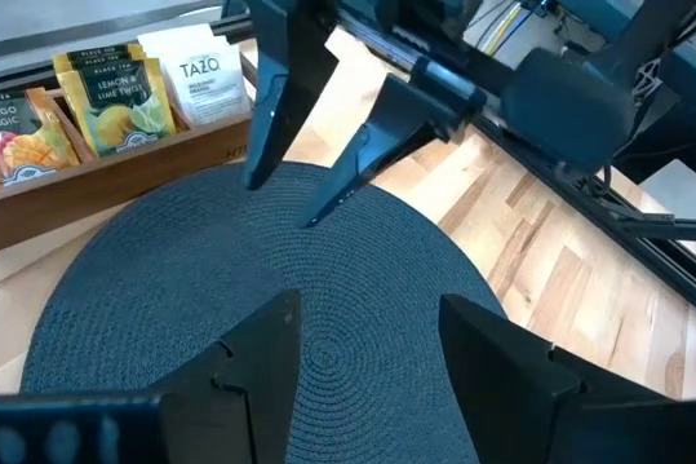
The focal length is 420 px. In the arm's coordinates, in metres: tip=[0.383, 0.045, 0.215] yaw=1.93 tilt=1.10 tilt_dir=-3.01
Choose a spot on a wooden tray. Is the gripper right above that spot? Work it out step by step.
Wooden tray: pixel (115, 175)
Spot straight below the gripper: below the picture
Offset right in the picture ≈ -0.115 m
Offset up in the picture ≈ 0.170 m
Picture right, in the arm's axes = (cos(yaw), sin(yaw)) = (cos(1.93), sin(1.93)) = (-0.352, 0.936)
Picture up, in the arm's axes = (-sin(yaw), cos(yaw)) = (-0.936, -0.352)
Move = offset right × picture right + offset up × picture up = -0.115 × (-0.352, 0.936) + 0.170 × (-0.936, -0.352) = (-0.119, -0.167) m
Target = tip + move = (0.383, 0.045) + (-0.119, -0.167) = (0.264, -0.122) m
Length of the move = √((-0.119)² + (-0.167)²) = 0.205 m
Lined up (within 0.02 m)? 0.205 ≥ 0.02, so no
